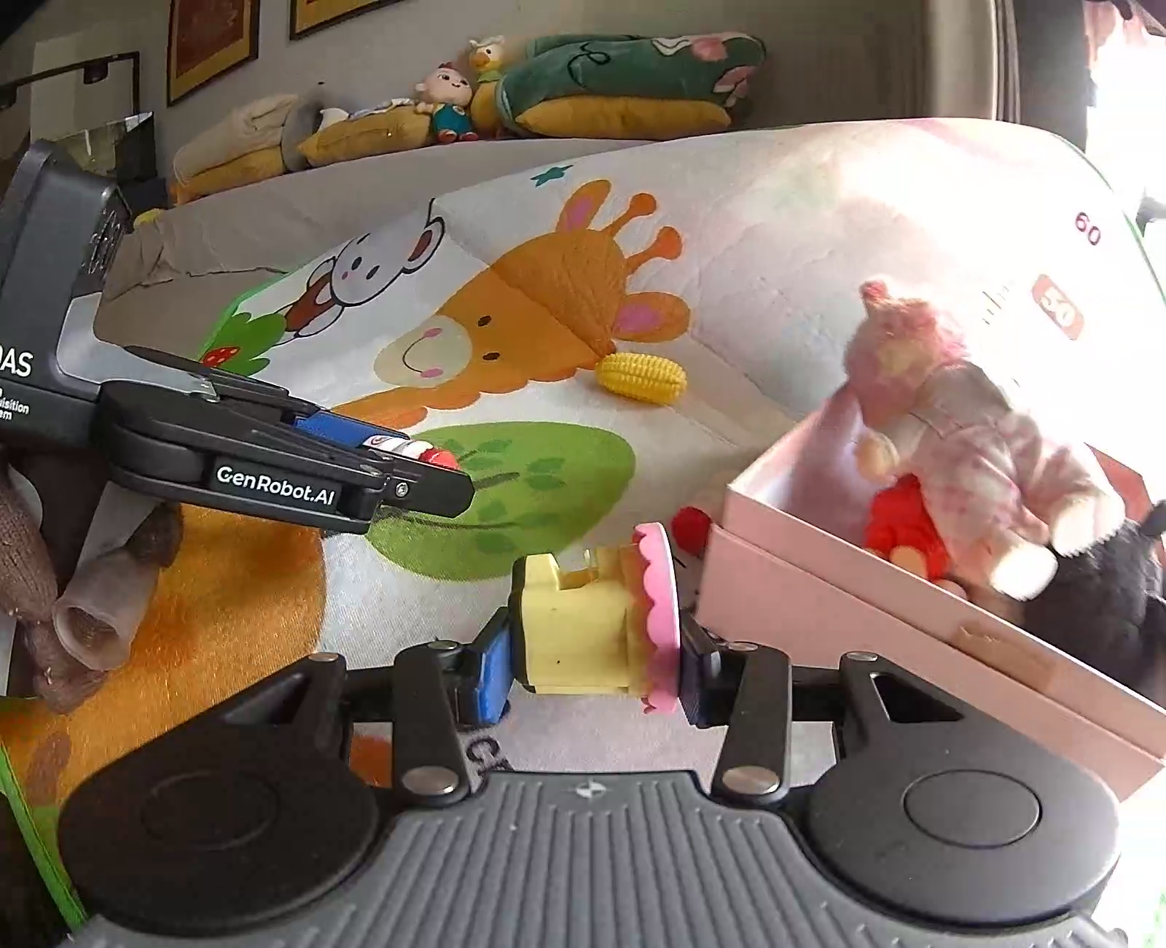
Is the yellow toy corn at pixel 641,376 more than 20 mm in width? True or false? True.
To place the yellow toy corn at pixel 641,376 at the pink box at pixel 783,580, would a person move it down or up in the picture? Down.
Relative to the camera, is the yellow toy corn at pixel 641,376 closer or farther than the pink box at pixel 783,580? Farther.
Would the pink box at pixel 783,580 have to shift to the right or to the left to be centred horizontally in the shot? Left.
